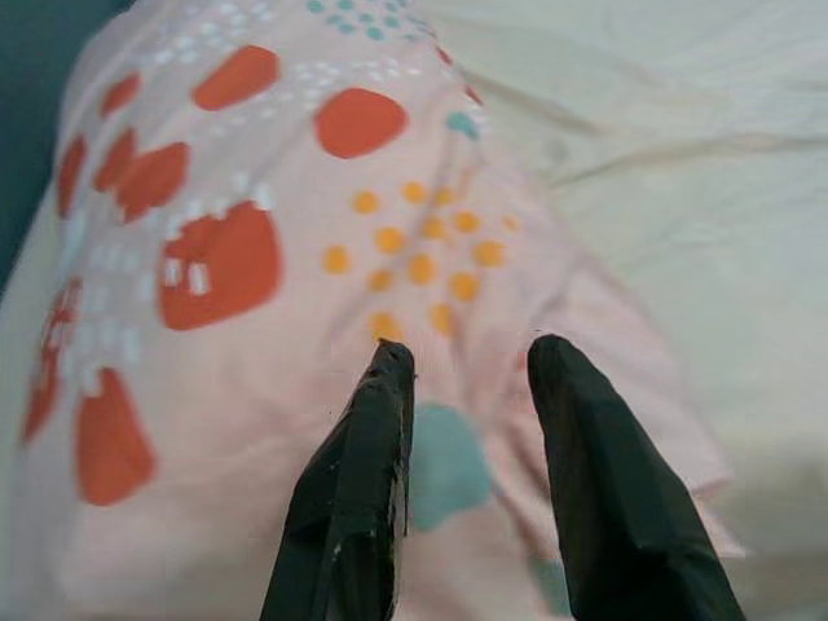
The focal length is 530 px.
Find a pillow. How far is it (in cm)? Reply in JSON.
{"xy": [245, 259], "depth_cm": 24.7}
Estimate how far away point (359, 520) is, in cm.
6.3
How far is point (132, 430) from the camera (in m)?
0.23
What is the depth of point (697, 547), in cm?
6.1
